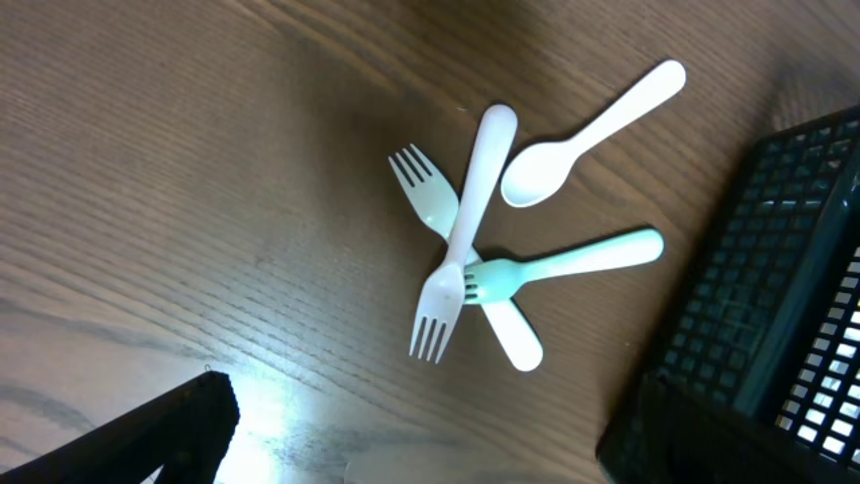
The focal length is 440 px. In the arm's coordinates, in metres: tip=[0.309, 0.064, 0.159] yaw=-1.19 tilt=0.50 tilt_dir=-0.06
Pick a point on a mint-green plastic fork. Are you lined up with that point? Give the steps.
Mint-green plastic fork: pixel (497, 277)
Where the gripper would land: (365, 295)
Error right in the image ≈ 0.079 m
Error up in the image ≈ 0.011 m
Image right, in the arm's axes = (cos(yaw), sin(yaw)) = (cos(-1.19), sin(-1.19)) = (0.372, -0.928)
Image up, in the arm's axes = (-sin(yaw), cos(yaw)) = (0.928, 0.372)
Move = error right × image right + error up × image up = 0.079 × (0.372, -0.928) + 0.011 × (0.928, 0.372) = (0.040, -0.069) m
New position = tip + move = (0.309, 0.064) + (0.040, -0.069) = (0.349, -0.005) m
Distance to move = √(0.040² + (-0.069)²) = 0.080 m
Lined up (within 0.02 m)? 0.080 ≥ 0.02, so no
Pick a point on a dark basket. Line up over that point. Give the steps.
Dark basket: pixel (754, 344)
Where the gripper would land: (365, 295)
Error right in the image ≈ 0.196 m
Error up in the image ≈ -0.020 m
Image right, in the arm's axes = (cos(yaw), sin(yaw)) = (cos(-1.19), sin(-1.19)) = (0.372, -0.928)
Image up, in the arm's axes = (-sin(yaw), cos(yaw)) = (0.928, 0.372)
Move = error right × image right + error up × image up = 0.196 × (0.372, -0.928) + (-0.020) × (0.928, 0.372) = (0.054, -0.189) m
New position = tip + move = (0.309, 0.064) + (0.054, -0.189) = (0.363, -0.125) m
Distance to move = √(0.054² + (-0.189)²) = 0.197 m
Lined up to begin with (within 0.02 m)? 0.197 ≥ 0.02, so no
